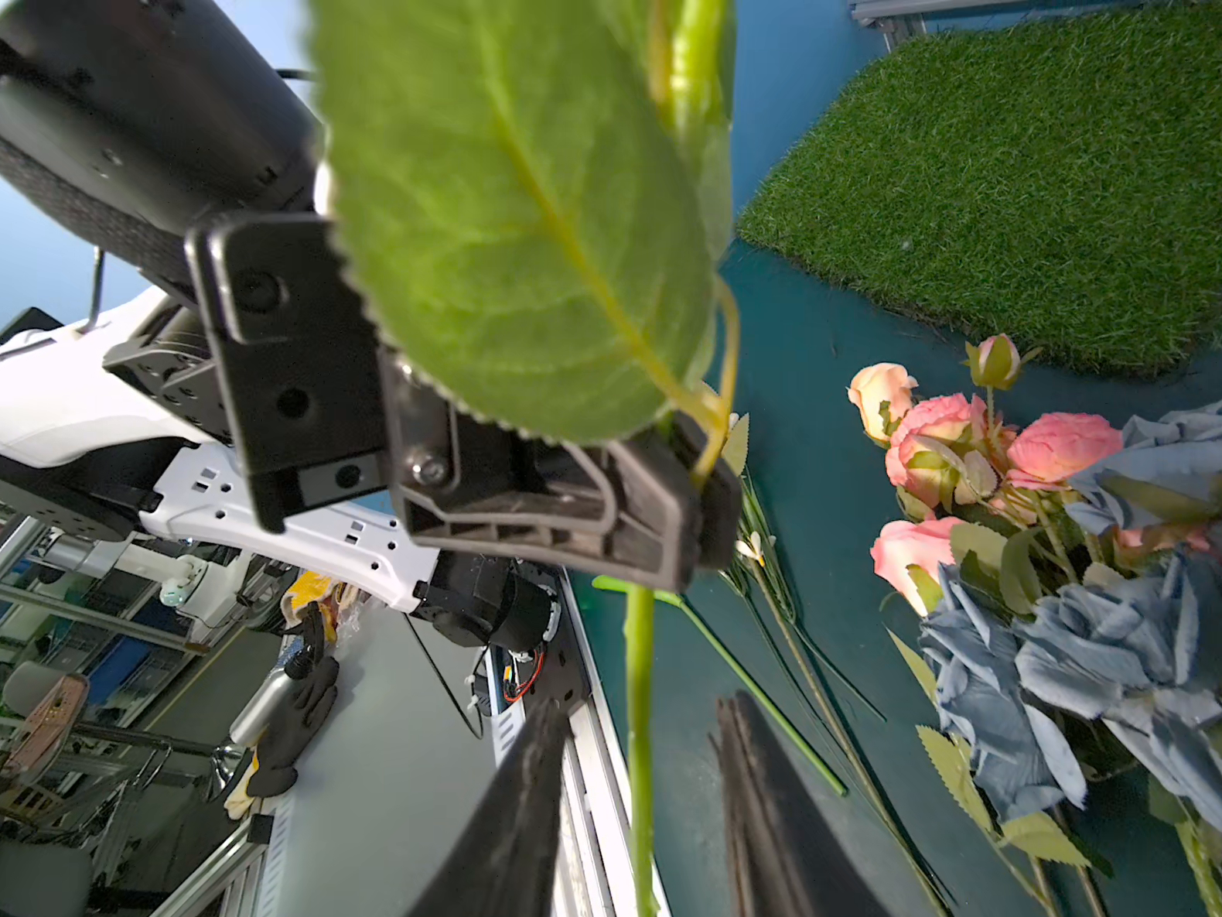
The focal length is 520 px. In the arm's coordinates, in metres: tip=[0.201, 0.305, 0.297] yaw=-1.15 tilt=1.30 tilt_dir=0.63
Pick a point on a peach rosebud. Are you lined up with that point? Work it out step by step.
Peach rosebud: pixel (881, 384)
Going straight down, the gripper lands at: (961, 893)
Gap right in the image ≈ 0.062 m (as if seen from straight overhead; perspective puts the point's pixel left of the landing spot)
Gap up in the image ≈ 0.276 m
Image right, in the arm's axes = (cos(yaw), sin(yaw)) = (cos(-1.15), sin(-1.15)) = (0.408, -0.913)
Image up, in the arm's axes = (-sin(yaw), cos(yaw)) = (0.913, 0.408)
Move = gap right × image right + gap up × image up = 0.062 × (0.408, -0.913) + 0.276 × (0.913, 0.408) = (0.277, 0.056) m
New position = tip + move = (0.201, 0.305) + (0.277, 0.056) = (0.478, 0.361) m
Length of the move = √(0.277² + 0.056²) = 0.283 m
Lined up (within 0.02 m)? 0.283 ≥ 0.02, so no
